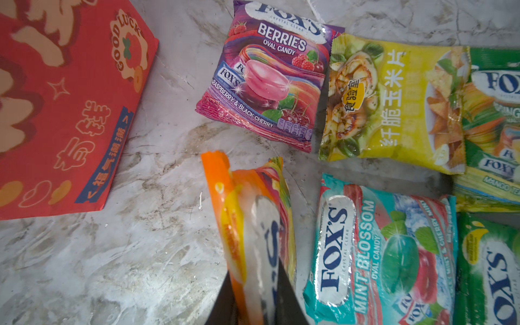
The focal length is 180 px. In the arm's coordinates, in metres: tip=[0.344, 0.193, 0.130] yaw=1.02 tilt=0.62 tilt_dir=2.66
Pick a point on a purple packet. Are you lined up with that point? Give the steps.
Purple packet: at (270, 84)
Spot straight below the gripper: (254, 265)
Gap right in the picture ≈ 0.014 m
Gap up in the picture ≈ 0.142 m
Picture right, in the arm's axes = (cos(yaw), sin(yaw)) = (cos(1.02), sin(1.02)) = (0.523, 0.852)
Picture up, in the arm's axes = (-sin(yaw), cos(yaw)) = (-0.852, 0.523)
Move = gap right × picture right + gap up × picture up = 0.014 × (0.523, 0.852) + 0.142 × (-0.852, 0.523) = (-0.114, 0.086) m
Target = tip + move = (0.344, 0.193) + (-0.114, 0.086) = (0.230, 0.279) m
Distance to move = √((-0.114)² + 0.086²) = 0.143 m
Lined up (within 0.02 m)? 0.143 ≥ 0.02, so no
